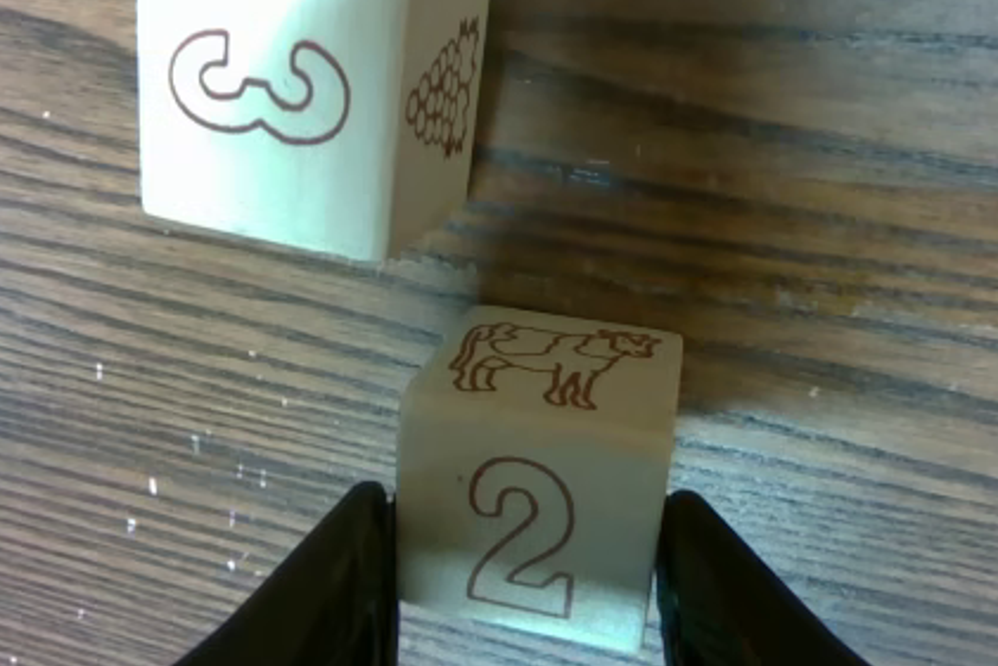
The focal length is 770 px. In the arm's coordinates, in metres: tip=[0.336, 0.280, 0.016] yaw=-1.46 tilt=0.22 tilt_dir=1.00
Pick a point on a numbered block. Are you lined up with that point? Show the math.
Numbered block: at (539, 406)
Where the gripper would land: (543, 527)
Error right in the picture ≈ 0.000 m
Error up in the picture ≈ 0.018 m
Picture right, in the arm's axes = (cos(yaw), sin(yaw)) = (cos(-1.46), sin(-1.46)) = (0.111, -0.994)
Picture up, in the arm's axes = (-sin(yaw), cos(yaw)) = (0.994, 0.111)
Move = error right · picture right + error up · picture up = 0.000 · (0.111, -0.994) + 0.018 · (0.994, 0.111) = (0.018, 0.002) m
New position = tip + move = (0.336, 0.280) + (0.018, 0.002) = (0.354, 0.282) m
Distance to move = √(0.018² + 0.002²) = 0.018 m
Lined up (within 0.02 m)? 0.018 < 0.02, so yes
